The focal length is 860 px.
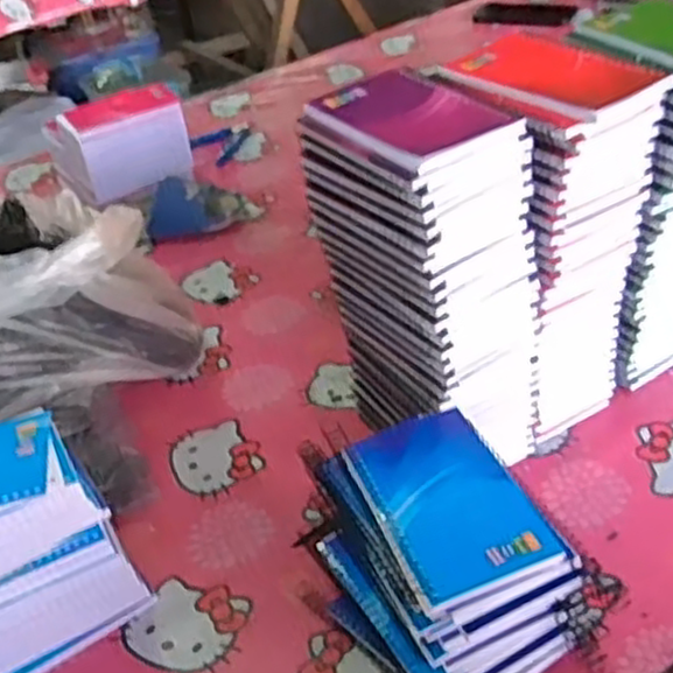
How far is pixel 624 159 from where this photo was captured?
1.938 ft

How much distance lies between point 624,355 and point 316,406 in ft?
0.90

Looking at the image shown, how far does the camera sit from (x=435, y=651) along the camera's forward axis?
1.628 ft

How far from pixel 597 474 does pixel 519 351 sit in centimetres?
13.4

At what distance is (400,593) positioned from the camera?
0.50 m

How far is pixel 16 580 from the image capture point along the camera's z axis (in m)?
0.56

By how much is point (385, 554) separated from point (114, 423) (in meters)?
0.30

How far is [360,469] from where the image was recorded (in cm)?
53.6

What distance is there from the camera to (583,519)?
0.65m

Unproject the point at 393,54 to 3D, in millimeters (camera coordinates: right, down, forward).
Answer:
(98, -475, 1512)

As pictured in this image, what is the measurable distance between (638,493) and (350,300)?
27.0 centimetres

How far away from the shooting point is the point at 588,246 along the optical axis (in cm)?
62.5

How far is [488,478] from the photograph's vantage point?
1.714 ft

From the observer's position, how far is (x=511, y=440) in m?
0.69

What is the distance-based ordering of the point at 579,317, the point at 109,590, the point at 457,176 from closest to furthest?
the point at 457,176 → the point at 109,590 → the point at 579,317

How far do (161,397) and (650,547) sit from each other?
0.46 meters

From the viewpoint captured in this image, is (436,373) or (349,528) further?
(436,373)

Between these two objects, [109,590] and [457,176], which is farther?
[109,590]

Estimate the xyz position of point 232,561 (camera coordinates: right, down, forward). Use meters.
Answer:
(-0.080, 0.175, 0.653)

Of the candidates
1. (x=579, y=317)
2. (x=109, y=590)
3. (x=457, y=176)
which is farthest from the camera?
(x=579, y=317)

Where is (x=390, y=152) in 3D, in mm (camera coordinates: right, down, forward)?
(32, -107, 521)

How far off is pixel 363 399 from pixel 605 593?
0.25 meters

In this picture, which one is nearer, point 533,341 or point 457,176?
point 457,176
